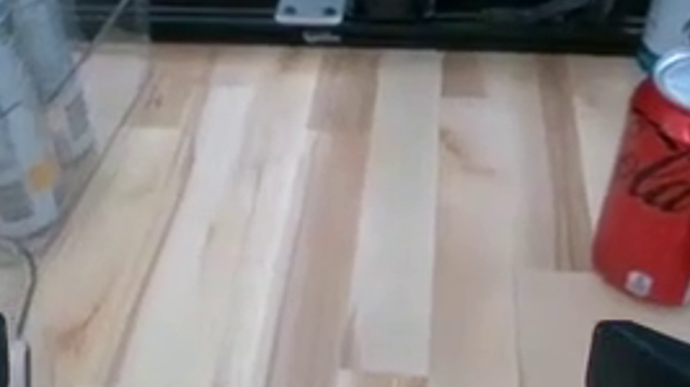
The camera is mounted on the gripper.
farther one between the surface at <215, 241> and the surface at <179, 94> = surface at <179, 94>
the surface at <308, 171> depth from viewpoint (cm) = 53.8
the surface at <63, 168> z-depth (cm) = 49.7
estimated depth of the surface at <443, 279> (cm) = 47.1
